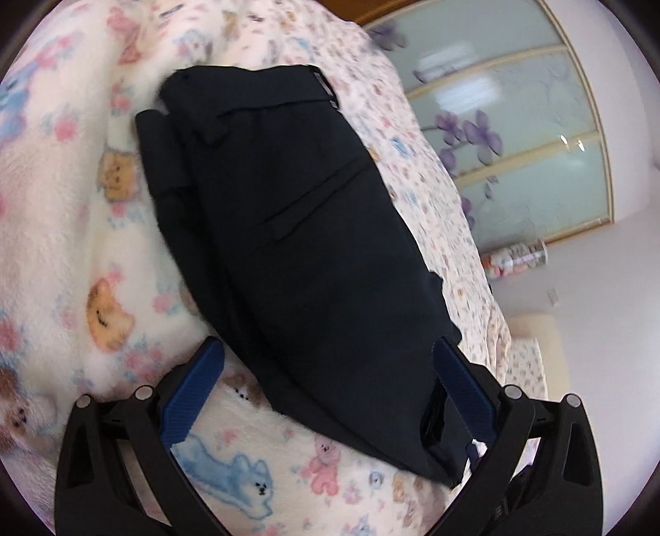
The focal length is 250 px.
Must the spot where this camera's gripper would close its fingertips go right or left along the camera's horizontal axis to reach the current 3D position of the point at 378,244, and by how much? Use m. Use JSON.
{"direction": "right", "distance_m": 0.037}

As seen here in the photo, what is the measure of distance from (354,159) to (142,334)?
18.0 centimetres

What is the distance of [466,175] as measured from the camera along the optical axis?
1.846 metres

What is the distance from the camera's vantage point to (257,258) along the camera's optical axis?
107 mm

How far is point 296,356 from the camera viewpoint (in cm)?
11.7

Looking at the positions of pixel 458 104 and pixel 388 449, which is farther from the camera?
pixel 458 104

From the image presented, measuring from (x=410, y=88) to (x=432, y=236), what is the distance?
1.815 meters

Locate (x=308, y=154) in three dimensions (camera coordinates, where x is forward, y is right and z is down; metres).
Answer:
(0.141, -0.012, -0.070)

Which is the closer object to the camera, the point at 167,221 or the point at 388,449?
the point at 167,221

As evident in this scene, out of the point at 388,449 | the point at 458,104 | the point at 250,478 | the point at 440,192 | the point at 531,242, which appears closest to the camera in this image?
the point at 250,478

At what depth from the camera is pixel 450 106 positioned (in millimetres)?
1547

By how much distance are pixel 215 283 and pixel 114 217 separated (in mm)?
53

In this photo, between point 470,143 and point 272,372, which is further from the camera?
point 470,143

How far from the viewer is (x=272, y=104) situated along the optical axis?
124 millimetres

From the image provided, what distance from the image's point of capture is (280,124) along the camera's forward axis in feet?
0.416

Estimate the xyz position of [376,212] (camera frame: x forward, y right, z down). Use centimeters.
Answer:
(19.7, 3.8, -4.6)

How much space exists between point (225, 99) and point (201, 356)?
11.9 centimetres

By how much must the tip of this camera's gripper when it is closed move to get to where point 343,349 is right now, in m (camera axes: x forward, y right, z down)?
(0.007, 0.008, 0.009)

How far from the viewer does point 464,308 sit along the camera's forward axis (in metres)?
0.593

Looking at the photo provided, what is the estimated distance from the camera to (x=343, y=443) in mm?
129

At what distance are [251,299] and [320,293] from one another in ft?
0.132

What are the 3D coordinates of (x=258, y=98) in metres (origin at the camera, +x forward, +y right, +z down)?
(0.117, -0.040, -0.098)

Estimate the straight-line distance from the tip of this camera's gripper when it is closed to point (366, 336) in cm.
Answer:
3.4

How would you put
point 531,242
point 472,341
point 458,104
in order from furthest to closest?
point 531,242 > point 458,104 > point 472,341

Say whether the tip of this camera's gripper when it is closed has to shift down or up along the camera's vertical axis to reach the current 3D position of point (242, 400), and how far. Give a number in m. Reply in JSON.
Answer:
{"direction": "down", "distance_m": 0.024}

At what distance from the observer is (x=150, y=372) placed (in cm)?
7.2

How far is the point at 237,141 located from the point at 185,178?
31 millimetres
